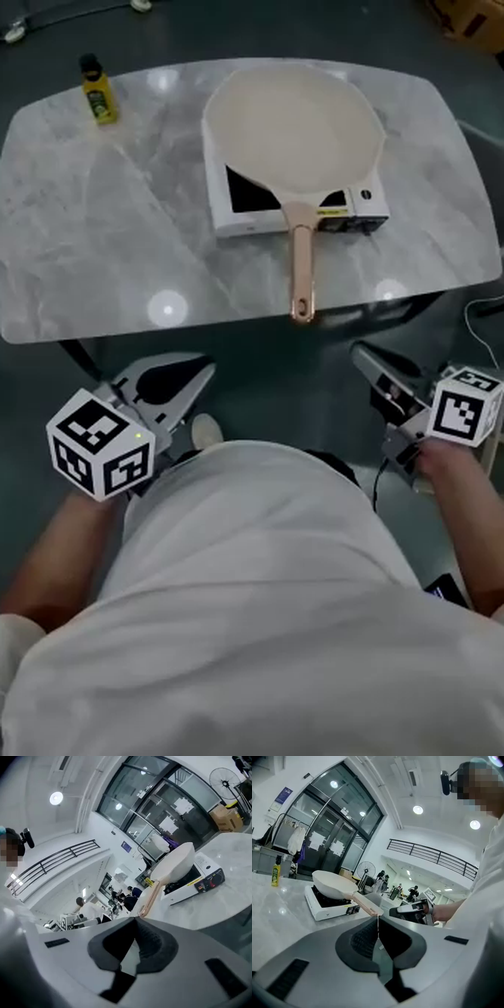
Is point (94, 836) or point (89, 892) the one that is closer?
point (94, 836)

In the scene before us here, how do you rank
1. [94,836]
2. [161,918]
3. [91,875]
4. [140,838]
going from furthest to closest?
[91,875]
[94,836]
[140,838]
[161,918]

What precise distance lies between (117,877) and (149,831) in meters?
2.448

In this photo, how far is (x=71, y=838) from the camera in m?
2.923

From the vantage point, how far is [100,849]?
3.213m

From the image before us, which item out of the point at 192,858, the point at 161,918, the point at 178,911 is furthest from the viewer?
the point at 161,918

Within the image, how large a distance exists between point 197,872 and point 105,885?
5.638 meters

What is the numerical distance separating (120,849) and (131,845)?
0.568 m

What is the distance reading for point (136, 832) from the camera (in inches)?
105.51

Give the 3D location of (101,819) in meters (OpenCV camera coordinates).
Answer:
(-1.170, -2.738, 2.703)

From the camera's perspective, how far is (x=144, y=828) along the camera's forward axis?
7.996 feet

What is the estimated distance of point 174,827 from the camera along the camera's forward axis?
1838 mm

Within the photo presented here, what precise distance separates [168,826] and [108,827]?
236.6cm

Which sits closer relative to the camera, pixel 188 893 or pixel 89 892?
pixel 188 893

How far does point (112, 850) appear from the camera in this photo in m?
3.414

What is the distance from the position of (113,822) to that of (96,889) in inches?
174.58

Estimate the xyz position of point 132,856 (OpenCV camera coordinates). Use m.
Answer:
(0.267, -1.089, 3.026)

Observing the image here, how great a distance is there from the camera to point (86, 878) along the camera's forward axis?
393.6 centimetres

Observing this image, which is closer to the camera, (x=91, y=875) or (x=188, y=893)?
(x=188, y=893)

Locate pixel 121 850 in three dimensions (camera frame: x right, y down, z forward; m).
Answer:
(-0.200, -1.370, 3.142)

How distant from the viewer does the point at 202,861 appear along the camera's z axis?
0.833ft

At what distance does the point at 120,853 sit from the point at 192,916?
134.36 inches

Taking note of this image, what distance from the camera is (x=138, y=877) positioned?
3257 millimetres
